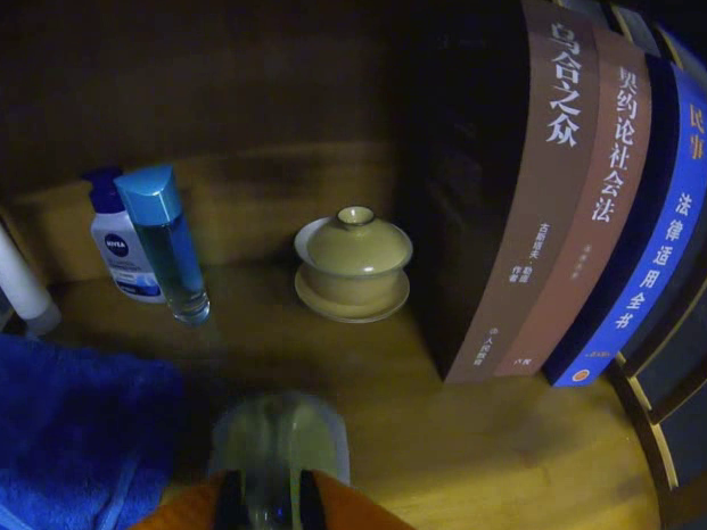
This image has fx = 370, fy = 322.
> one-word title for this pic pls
Tabletop
> How far does the camera sit from the wooden table at column 503, row 450?
184 millimeters
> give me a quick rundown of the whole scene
A wooden surface holds a lidded tea bowl on a saucer, with a Nivea bottle and a clear blue bottle to its left and a row of upright books with Chinese titles to its right. A blue cloth lies at the lower left, next to a white tube. The gripper's orange and black parts show at the bottom edge, near a pale rounded object.
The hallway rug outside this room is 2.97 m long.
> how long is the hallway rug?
The hallway rug is 2.97 m long.
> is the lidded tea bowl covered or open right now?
It's covered, with its lid sitting on top.
